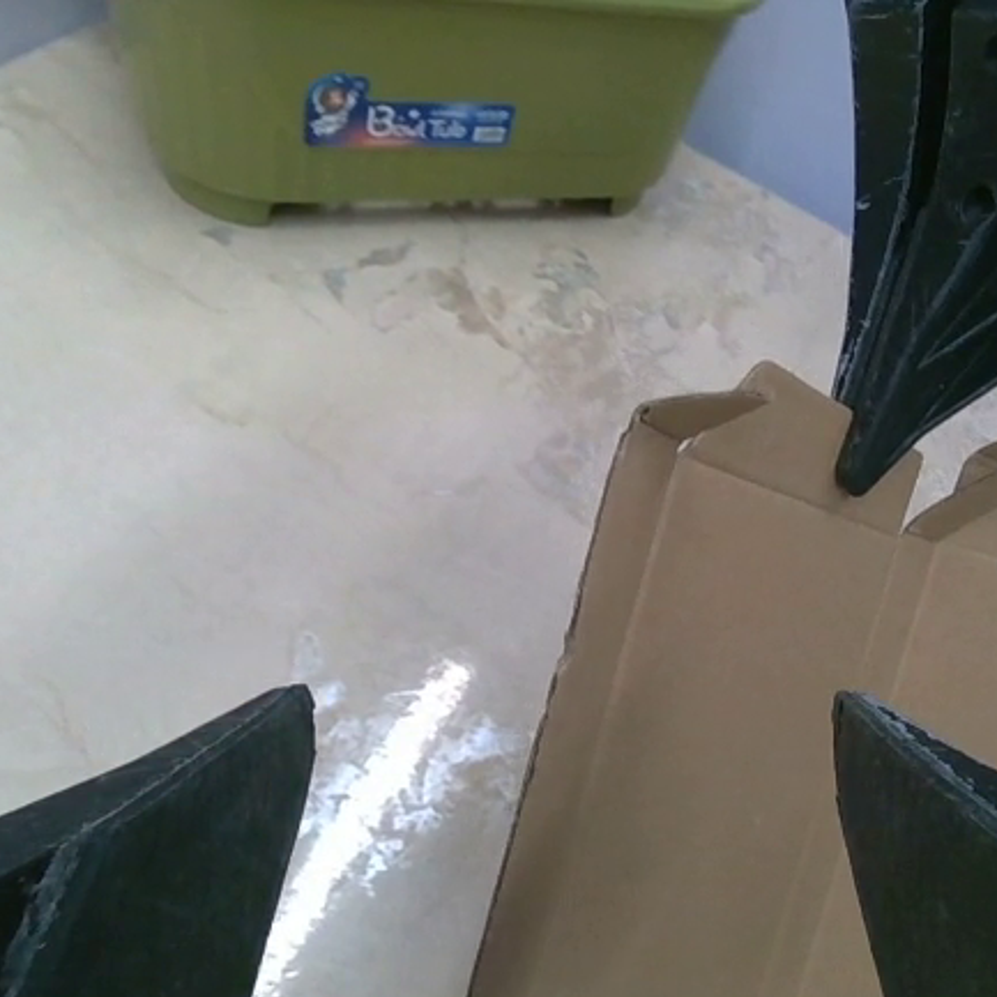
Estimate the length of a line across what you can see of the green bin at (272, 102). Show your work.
Physical size ≈ 32.1 cm
Opposite edges: (141, 111), (689, 111)
Size in the image = 689 − 141 = 548 px
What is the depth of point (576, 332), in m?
0.566
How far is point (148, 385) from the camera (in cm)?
44.9
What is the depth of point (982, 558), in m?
0.318
